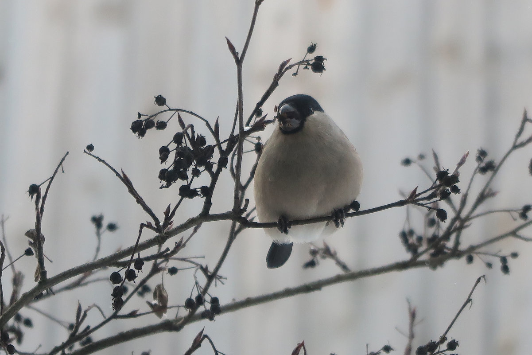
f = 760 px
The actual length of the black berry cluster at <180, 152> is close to 7.1 centimeters.
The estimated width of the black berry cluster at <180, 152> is 4.8 centimeters.
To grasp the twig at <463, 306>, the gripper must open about 0.3 centimeters.
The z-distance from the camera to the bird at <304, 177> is 60.4 centimeters.
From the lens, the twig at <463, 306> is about 52.8 centimeters away.
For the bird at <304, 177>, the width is 8.5 centimeters.
